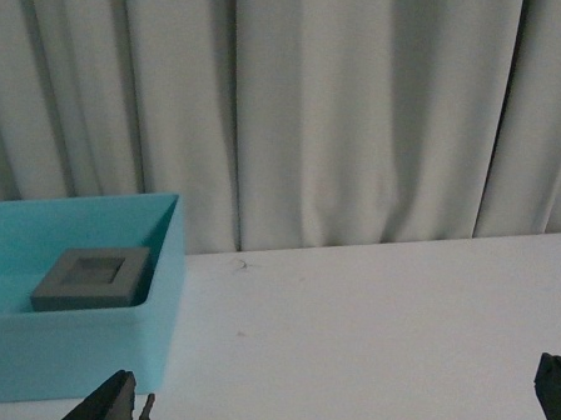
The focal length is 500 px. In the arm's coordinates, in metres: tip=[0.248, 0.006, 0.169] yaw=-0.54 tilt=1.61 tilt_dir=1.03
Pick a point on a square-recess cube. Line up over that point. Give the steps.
Square-recess cube: at (107, 276)
Going straight down, the gripper lands: below the picture
Error right in the picture ≈ -0.178 m
Error up in the picture ≈ 0.344 m
Picture right, in the arm's axes = (cos(yaw), sin(yaw)) = (cos(-0.54), sin(-0.54)) = (0.858, -0.514)
Picture up, in the arm's axes = (-sin(yaw), cos(yaw)) = (0.514, 0.858)
Move = error right · picture right + error up · picture up = -0.178 · (0.858, -0.514) + 0.344 · (0.514, 0.858) = (0.024, 0.387) m
Goal = tip + move = (0.248, 0.006) + (0.024, 0.387) = (0.272, 0.393) m
Distance to move = √(0.024² + 0.387²) = 0.388 m
Lined up already (within 0.02 m)? 0.388 ≥ 0.02, so no
